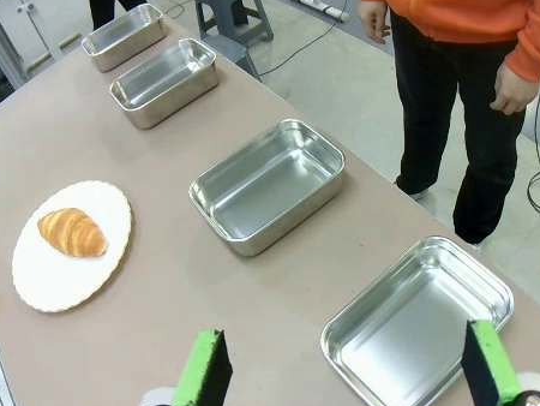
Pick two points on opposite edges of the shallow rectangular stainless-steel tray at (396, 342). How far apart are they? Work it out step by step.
Actual size ≈ 18.4 cm
Edges: (354, 389), (479, 263)
Size in the image = √((479 − 354)² + (389 − 263)²) = 177 px
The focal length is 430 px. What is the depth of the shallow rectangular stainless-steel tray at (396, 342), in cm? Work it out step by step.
Distance = focal length × actual size / size in the image = 430 × 18.4 / 177 = 44.7 cm
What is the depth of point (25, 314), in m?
0.52
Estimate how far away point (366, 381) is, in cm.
43.3
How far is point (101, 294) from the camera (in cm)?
52.3
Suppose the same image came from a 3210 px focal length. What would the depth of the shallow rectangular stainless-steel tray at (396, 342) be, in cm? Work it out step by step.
Distance = focal length × actual size / size in the image = 3210 × 18.4 / 177 = 333.7 cm
